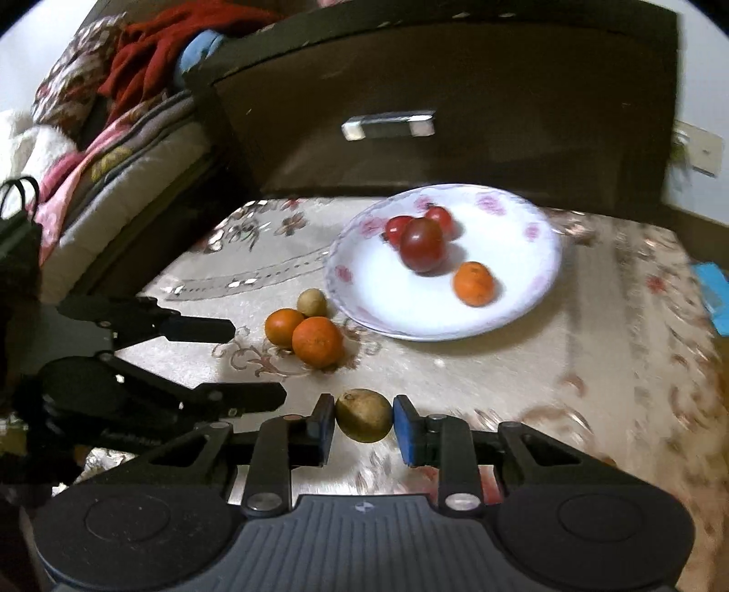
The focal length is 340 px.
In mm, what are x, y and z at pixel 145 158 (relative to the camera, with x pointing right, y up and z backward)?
(-290, 215, -332)

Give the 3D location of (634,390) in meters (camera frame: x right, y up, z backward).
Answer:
(0.168, -0.043, -0.161)

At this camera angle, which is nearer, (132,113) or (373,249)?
(373,249)

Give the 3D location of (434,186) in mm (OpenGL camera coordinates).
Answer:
(64, 131, -301)

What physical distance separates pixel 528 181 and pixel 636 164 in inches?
4.40

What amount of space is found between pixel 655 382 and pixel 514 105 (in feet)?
0.80

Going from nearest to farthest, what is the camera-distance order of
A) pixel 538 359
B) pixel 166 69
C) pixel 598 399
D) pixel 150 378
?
pixel 150 378
pixel 598 399
pixel 538 359
pixel 166 69

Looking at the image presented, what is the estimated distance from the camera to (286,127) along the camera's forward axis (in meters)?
0.34

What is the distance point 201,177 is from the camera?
429 mm

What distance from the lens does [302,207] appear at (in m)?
0.39

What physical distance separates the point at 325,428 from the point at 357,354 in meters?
0.14

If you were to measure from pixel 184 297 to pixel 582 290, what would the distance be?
39.2cm

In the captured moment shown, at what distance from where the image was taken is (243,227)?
1.352 feet

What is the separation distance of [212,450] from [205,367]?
0.23 metres

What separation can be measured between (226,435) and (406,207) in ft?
0.91

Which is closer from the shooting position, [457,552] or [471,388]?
[457,552]

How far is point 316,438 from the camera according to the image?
0.10 metres

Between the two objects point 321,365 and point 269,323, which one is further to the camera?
point 269,323

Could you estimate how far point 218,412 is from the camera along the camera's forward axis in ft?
0.48

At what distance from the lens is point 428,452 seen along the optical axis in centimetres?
9.5

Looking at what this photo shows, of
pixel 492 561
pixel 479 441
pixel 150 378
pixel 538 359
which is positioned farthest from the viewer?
pixel 538 359

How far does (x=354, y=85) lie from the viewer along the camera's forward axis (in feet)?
0.89

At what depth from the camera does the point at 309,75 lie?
27.4 cm
